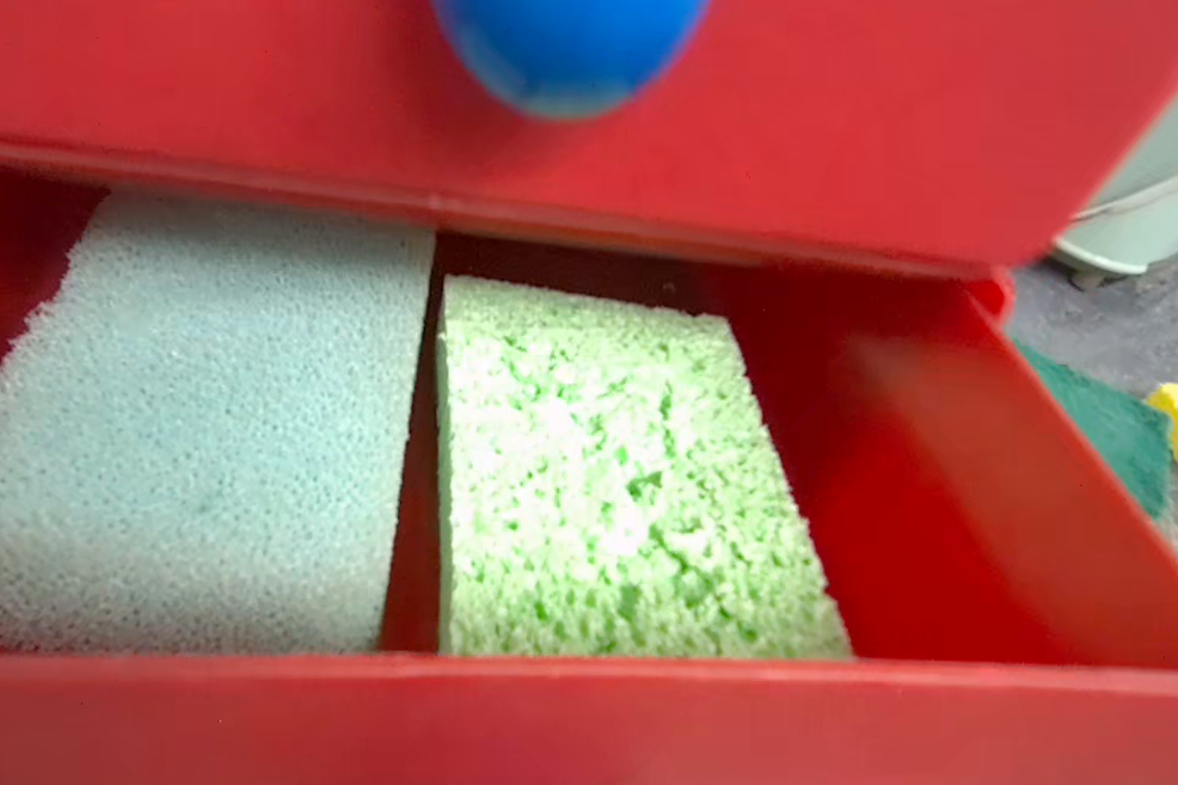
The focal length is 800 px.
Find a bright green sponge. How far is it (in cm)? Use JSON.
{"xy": [621, 520], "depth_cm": 14.1}
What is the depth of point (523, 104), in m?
0.09
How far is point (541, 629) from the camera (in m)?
0.13
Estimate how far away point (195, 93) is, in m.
0.10
